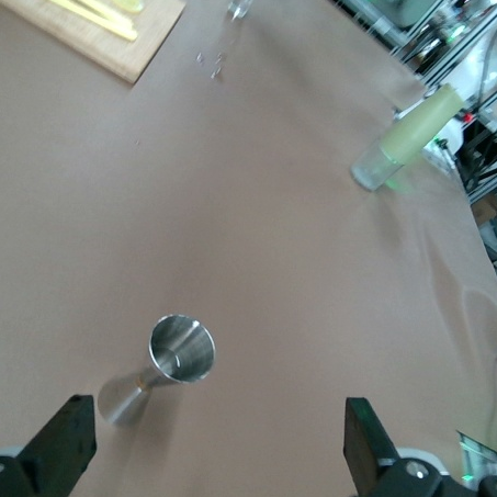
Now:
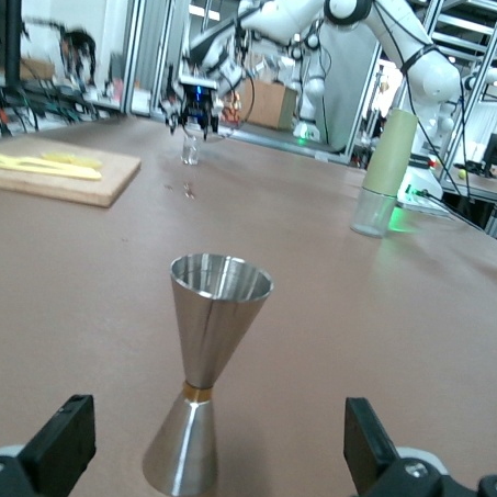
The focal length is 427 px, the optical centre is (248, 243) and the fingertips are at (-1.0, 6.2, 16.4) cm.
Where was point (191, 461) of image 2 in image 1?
[127, 413]
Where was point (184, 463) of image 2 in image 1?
[122, 412]
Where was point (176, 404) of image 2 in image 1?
[129, 379]
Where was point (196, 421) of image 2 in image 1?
[138, 398]
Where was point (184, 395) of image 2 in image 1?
[136, 382]
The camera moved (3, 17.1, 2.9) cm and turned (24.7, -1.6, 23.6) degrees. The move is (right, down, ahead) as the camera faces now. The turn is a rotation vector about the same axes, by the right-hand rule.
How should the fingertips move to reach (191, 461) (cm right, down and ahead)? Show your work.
Same point in image 1: (127, 413)
Lens distortion: small
Without the rotation = (127, 413) rotated by (-24.7, 1.6, -23.6) degrees = (251, 736)
Disparity in y = 736 - 461 = 275 px
Pixels from centre = 736 - 243 = 493 px
Depth = (focal length * move down - pixels from centre * move ahead) / disparity = (427 * 17.1 - 493 * 2.9) / 275 = (7301.7 - 1429.7) / 275 = 5872 / 275 = 21.4 cm
Right of the camera = (x - centre x) * depth / focal length = (191 - 248) * 21.4 / 427 = -2.9 cm
Down from the camera = (y - centre y) * depth / focal length = (461 - 243) * 21.4 / 427 = 10.9 cm
Offset = (right, down, depth) - fingertips = (-2.9, 10.9, 21.4) - (-1.0, 6.2, 16.4) = (-1.9, 4.7, 5.0) cm
Would closing now pinch that exact spot? no
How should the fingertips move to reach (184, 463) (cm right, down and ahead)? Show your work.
Same point in image 1: (122, 412)
Lens distortion: small
Without the rotation = (122, 412) rotated by (-24.7, 1.6, -23.6) degrees = (244, 737)
Disparity in y = 737 - 463 = 274 px
Pixels from centre = 737 - 243 = 494 px
Depth = (focal length * move down - pixels from centre * move ahead) / disparity = (427 * 17.1 - 494 * 2.9) / 274 = (7301.7 - 1432.6) / 274 = 5869.1 / 274 = 21.4 cm
Right of the camera = (x - centre x) * depth / focal length = (184 - 248) * 21.4 / 427 = -3.2 cm
Down from the camera = (y - centre y) * depth / focal length = (463 - 243) * 21.4 / 427 = 11.0 cm
Offset = (right, down, depth) - fingertips = (-3.2, 11.0, 21.4) - (-1.0, 6.2, 16.4) = (-2.2, 4.8, 5.0) cm
Would closing now pinch that exact spot? no
